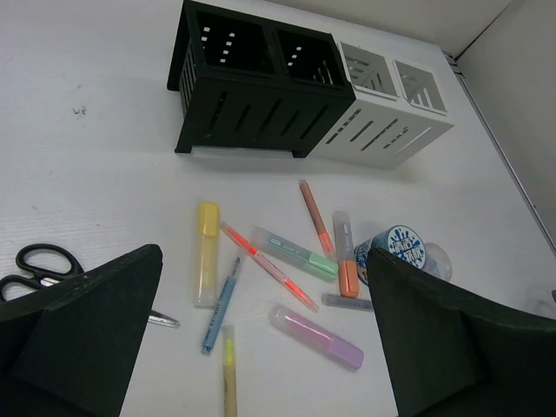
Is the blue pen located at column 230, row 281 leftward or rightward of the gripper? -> Left.
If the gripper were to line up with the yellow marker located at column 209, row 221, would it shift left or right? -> Left.
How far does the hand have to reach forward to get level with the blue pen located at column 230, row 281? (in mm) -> 94 millimetres.
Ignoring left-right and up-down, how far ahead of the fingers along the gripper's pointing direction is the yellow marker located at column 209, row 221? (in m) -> 0.150 metres.
